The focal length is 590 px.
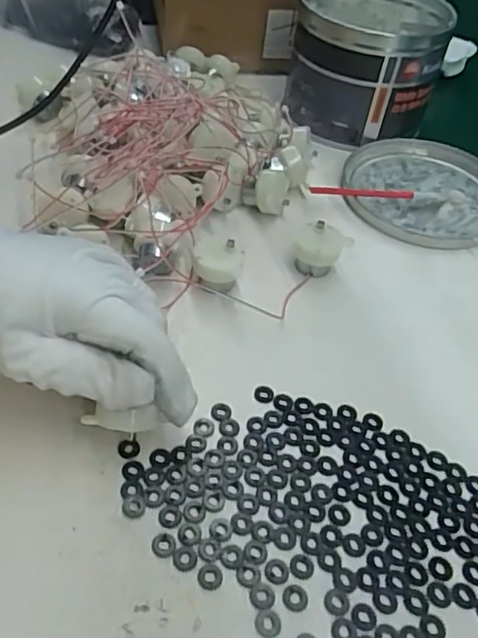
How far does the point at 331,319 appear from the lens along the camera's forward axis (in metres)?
0.377

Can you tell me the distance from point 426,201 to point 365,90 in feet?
0.337

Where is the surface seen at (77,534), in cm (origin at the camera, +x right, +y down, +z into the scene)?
(-7.2, 9.6, 26.6)

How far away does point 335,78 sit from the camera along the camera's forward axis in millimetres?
472

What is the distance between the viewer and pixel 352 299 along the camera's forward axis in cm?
38.9

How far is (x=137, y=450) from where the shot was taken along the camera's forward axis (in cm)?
29.8

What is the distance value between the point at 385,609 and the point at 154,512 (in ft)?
0.354

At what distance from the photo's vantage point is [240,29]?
1.827 feet

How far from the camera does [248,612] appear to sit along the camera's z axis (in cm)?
25.5

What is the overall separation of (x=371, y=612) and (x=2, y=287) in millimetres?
213

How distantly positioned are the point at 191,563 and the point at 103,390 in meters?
0.085

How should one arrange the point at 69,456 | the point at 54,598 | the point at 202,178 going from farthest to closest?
1. the point at 202,178
2. the point at 69,456
3. the point at 54,598

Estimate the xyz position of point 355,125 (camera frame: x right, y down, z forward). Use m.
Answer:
(0.098, -0.164, 0.496)

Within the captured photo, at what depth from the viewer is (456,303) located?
15.53 inches

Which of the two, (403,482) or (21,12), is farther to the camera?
(21,12)

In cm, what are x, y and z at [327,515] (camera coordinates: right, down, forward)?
(4.2, 9.2, 28.7)

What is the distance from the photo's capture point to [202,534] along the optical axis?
275 millimetres

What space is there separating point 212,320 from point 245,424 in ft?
0.252

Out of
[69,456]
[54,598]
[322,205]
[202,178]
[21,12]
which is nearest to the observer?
[54,598]

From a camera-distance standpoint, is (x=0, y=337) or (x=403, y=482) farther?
(x=403, y=482)

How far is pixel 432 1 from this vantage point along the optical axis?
0.504m

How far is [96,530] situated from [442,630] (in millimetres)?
153
